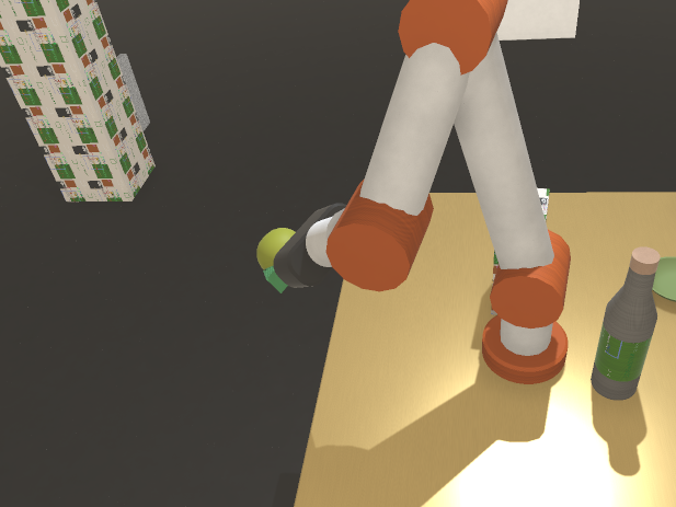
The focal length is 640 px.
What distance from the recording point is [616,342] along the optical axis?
2.565 feet

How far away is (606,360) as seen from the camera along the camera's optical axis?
812 mm

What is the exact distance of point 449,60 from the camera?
0.623 meters

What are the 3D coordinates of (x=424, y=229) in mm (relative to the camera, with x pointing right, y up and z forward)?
(93, 26, 683)

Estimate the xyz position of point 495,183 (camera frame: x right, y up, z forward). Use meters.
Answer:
(0.178, 0.079, 0.716)

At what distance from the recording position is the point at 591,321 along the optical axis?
37.60 inches

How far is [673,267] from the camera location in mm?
1006

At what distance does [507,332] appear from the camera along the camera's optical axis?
86.9cm

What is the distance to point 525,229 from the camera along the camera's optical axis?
74.8 cm

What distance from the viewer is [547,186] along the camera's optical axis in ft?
9.205

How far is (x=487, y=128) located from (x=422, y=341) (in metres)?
0.393

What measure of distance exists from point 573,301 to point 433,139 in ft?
1.580

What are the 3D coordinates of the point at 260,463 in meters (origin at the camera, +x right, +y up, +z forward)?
(-0.230, -0.626, 1.923)

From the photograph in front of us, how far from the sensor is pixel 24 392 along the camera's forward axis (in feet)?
7.404
